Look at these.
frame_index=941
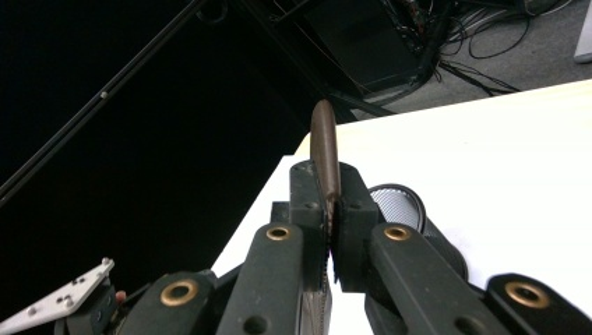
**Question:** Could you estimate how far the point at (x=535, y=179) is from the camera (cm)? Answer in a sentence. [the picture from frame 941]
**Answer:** The estimated depth of the point at (x=535, y=179) from the camera is 28.8 centimeters.

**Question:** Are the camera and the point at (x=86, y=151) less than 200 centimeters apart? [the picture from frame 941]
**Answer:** yes

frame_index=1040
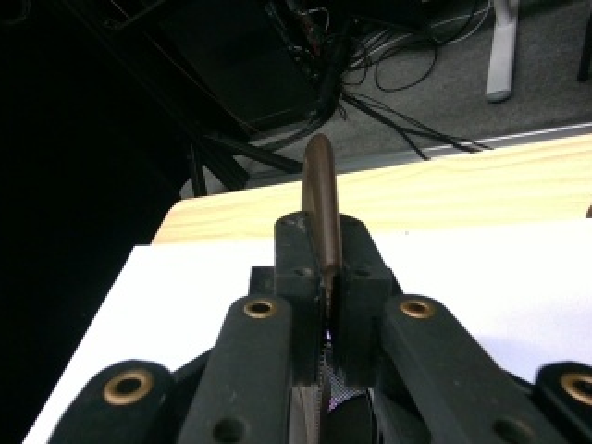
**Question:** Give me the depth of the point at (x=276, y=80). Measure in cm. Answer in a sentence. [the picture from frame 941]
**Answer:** From the lens, the point at (x=276, y=80) is about 157.7 centimeters away.

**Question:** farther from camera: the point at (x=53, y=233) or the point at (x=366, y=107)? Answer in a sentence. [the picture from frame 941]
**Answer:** Between the point at (x=53, y=233) and the point at (x=366, y=107), the more distant from the lens is the point at (x=366, y=107).

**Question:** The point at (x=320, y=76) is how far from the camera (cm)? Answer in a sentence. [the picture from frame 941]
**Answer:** The range from the camera to the point at (x=320, y=76) is 156.9 centimeters.

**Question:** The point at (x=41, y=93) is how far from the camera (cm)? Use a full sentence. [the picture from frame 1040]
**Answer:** The camera's distance to the point at (x=41, y=93) comes out to 115.8 centimeters.

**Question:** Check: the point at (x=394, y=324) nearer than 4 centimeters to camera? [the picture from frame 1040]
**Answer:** no

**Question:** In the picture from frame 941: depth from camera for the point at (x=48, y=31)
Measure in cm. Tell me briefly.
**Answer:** The depth at the point at (x=48, y=31) is 96.5 centimeters.

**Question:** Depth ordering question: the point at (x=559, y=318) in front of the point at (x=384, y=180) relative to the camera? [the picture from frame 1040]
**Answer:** yes

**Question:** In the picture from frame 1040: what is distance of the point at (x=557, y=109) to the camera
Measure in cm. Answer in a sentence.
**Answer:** The distance between the lens and the point at (x=557, y=109) is 114.7 centimeters.

